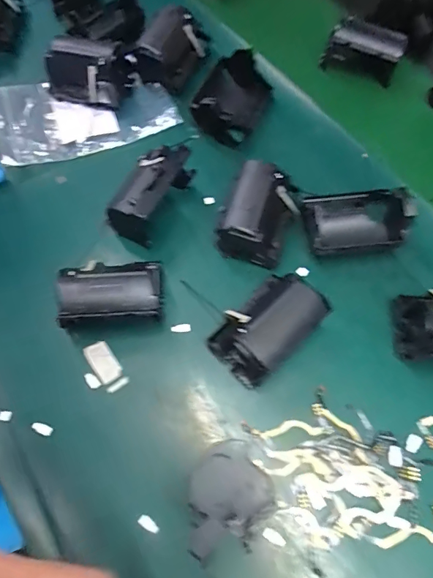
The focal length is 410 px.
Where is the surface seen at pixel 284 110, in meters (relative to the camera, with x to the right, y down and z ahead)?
(0.060, -0.159, 0.364)

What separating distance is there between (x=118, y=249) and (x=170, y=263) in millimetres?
46

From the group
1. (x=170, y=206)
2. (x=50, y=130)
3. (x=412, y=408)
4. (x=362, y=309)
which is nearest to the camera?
(x=412, y=408)

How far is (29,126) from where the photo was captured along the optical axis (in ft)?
1.212

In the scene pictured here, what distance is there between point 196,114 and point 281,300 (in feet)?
0.633

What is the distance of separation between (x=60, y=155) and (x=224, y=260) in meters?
0.172

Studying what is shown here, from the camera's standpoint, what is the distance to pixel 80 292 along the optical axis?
26.0cm

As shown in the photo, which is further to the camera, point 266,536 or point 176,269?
point 176,269

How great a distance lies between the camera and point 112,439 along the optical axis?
0.259 metres

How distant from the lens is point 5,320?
11.59 inches

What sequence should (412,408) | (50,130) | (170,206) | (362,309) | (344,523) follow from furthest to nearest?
(50,130) > (170,206) > (362,309) > (412,408) > (344,523)

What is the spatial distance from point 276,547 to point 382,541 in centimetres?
6.2

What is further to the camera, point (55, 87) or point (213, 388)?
point (55, 87)

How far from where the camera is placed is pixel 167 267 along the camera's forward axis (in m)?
0.309

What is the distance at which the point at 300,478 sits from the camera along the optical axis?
0.249 metres

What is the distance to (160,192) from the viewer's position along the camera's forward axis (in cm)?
28.3

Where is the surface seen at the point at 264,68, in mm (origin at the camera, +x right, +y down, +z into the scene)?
(42, -193, 357)

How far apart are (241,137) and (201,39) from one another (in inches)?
4.52

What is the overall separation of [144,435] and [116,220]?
15.4 centimetres

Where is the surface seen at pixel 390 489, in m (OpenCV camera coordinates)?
(0.104, 0.119, 0.244)

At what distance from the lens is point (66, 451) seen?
0.845 feet

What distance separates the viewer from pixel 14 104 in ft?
1.226
